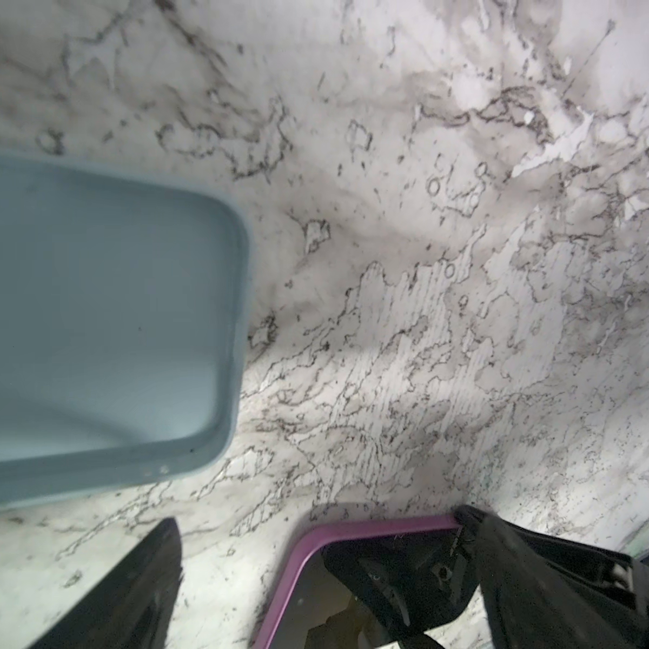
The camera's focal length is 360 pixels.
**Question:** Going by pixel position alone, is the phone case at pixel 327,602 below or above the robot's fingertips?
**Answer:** below

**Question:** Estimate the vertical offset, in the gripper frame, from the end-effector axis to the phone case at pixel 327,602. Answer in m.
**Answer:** down 0.08 metres

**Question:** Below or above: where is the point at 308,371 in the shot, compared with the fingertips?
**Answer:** above

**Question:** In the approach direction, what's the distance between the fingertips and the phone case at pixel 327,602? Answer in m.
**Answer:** 0.03 metres

